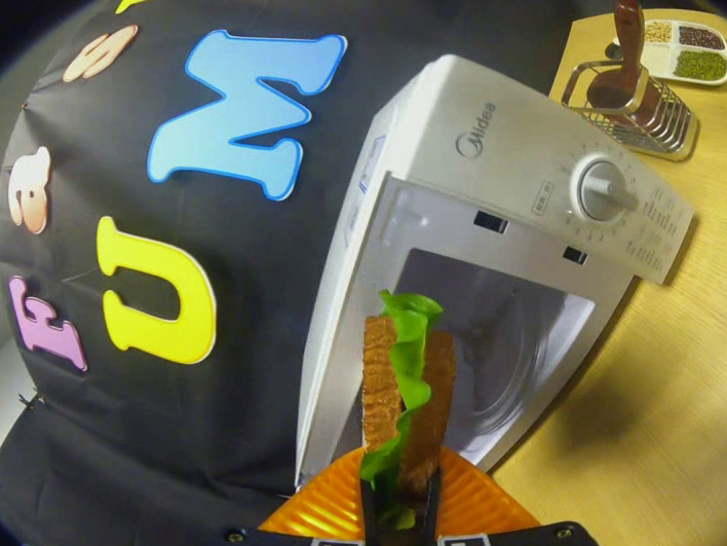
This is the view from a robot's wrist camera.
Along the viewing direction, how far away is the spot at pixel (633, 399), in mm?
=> 197 mm
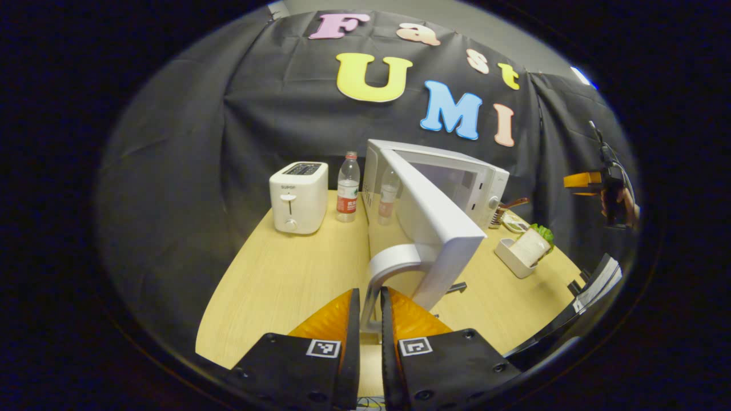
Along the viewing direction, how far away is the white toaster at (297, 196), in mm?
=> 428 mm
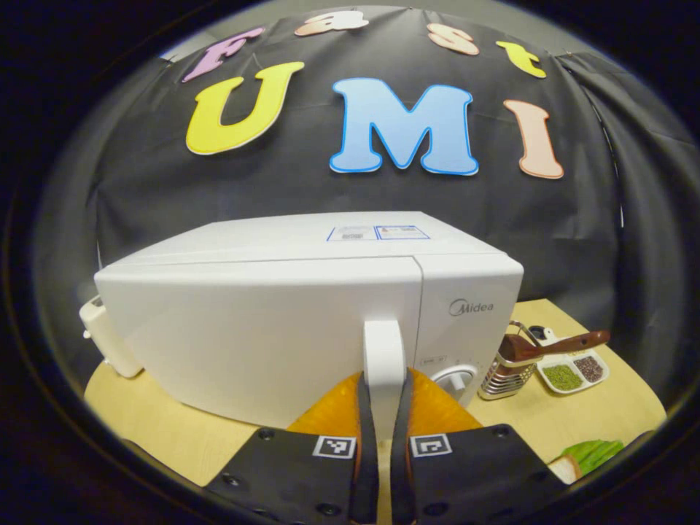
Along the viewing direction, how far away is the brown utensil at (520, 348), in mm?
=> 223 mm
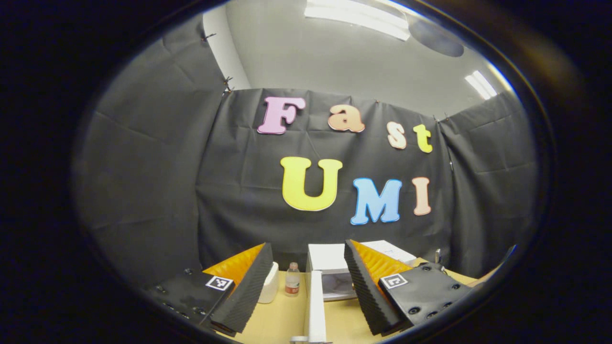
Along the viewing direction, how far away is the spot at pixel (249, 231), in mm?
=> 732 mm
